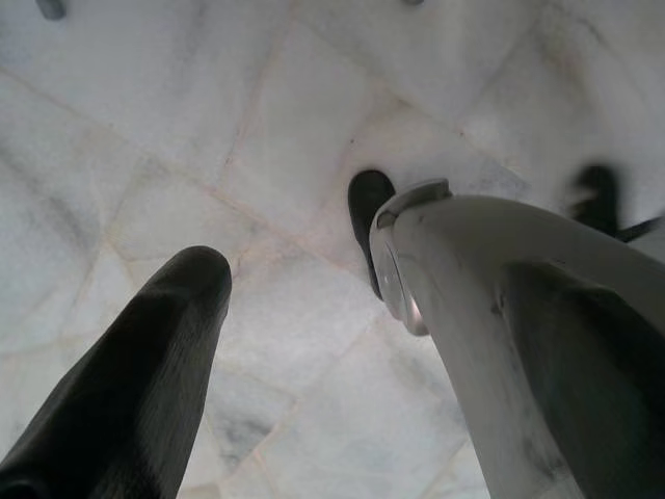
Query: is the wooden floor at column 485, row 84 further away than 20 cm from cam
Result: I can't find the wooden floor in this picture.
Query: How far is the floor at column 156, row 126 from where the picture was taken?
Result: 57.0 cm
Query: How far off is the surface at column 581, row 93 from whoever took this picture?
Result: 55.2 cm
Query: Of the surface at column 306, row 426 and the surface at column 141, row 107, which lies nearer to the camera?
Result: The surface at column 141, row 107
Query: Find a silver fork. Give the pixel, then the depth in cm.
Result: I can't spot any silver fork.
